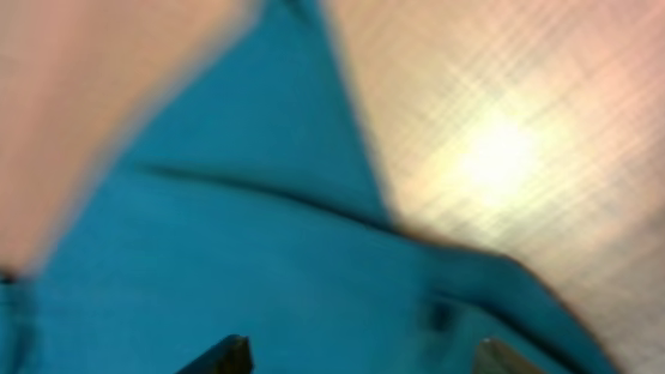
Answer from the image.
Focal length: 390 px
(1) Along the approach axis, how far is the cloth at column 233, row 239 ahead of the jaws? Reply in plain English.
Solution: The cloth: 15.0cm.
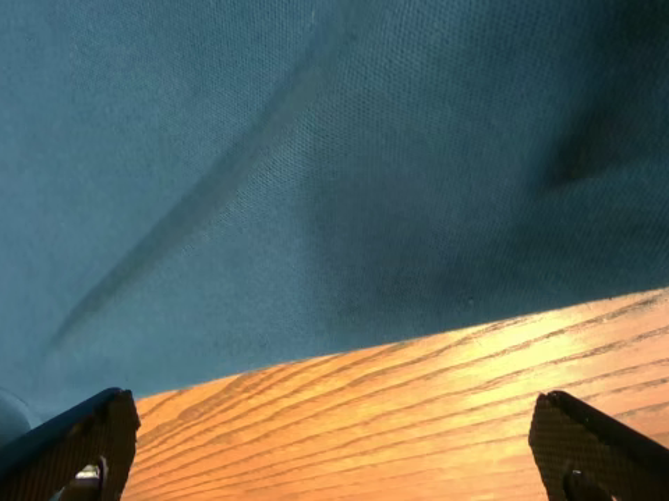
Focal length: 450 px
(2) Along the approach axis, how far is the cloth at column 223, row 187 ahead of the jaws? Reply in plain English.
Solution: The cloth: 8.5cm.
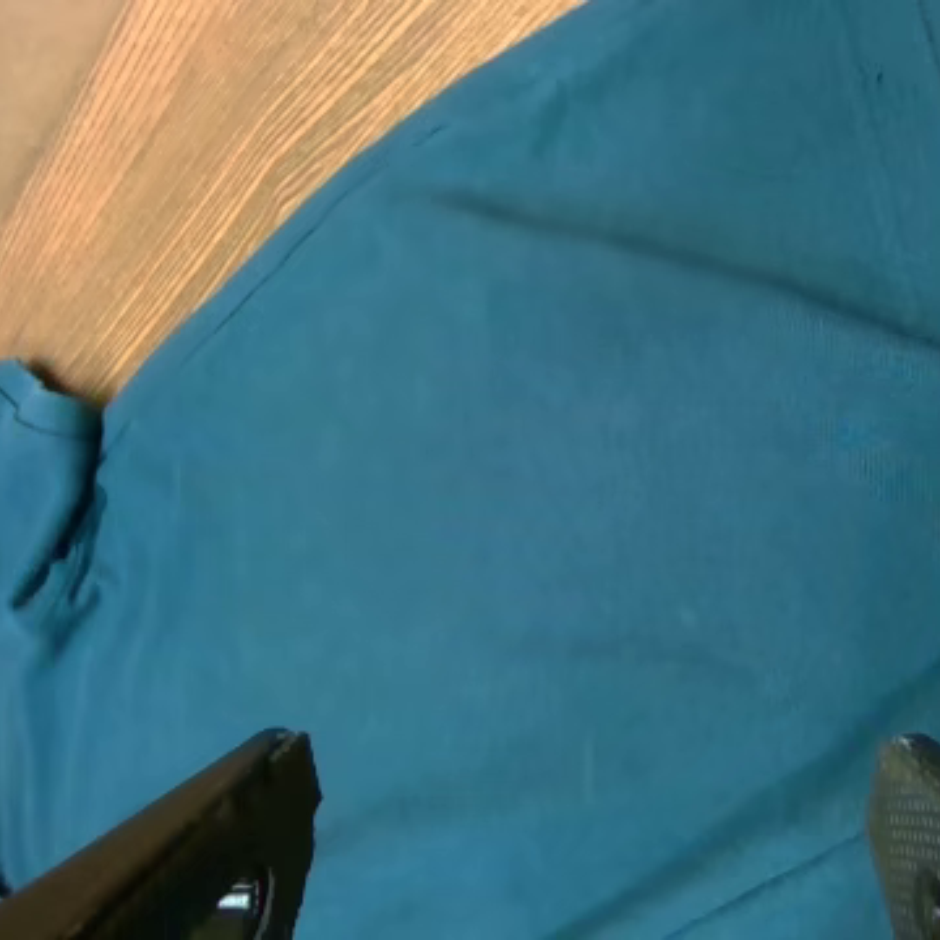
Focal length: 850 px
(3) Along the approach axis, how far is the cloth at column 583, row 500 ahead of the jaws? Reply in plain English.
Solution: The cloth at column 583, row 500: 16.3cm.
